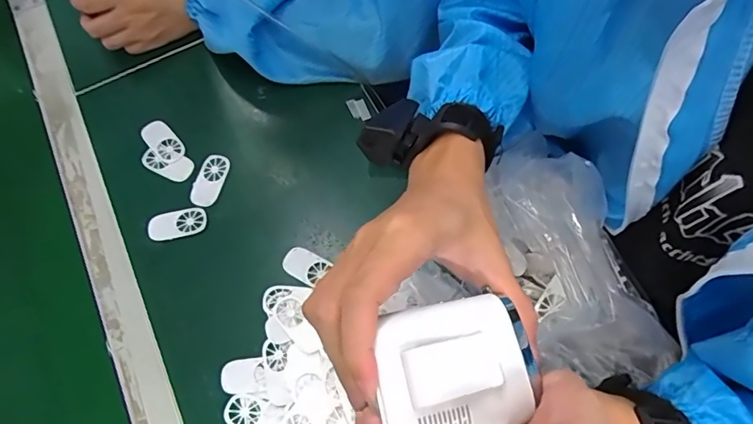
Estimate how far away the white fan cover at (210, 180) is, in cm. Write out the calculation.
Edge pixels: (220, 155), (198, 206)
True size ≈ 5.9 cm
Size in the image = √((220 − 198)² + (206 − 155)²) = 56 px
Focal length ≈ 480 px
Distance from the camera = focal length × true size / size in the image = 480 × 5.9 / 56 = 50.6 cm
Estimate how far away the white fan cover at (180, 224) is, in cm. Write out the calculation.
Edge pixels: (147, 230), (207, 218)
True size ≈ 6.2 cm
Size in the image = √((207 − 147)² + (230 − 218)²) = 61 px
Distance from the camera = focal length × true size / size in the image = 480 × 6.2 / 61 = 48.8 cm
